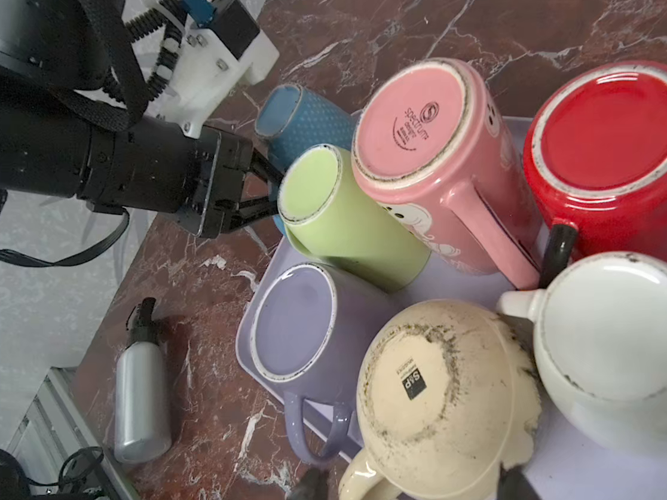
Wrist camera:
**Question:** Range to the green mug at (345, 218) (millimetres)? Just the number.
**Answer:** 265

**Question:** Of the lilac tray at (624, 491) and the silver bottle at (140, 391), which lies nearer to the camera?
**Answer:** lilac tray

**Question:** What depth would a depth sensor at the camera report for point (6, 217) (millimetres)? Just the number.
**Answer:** 658

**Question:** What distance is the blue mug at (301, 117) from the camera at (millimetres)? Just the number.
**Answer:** 318

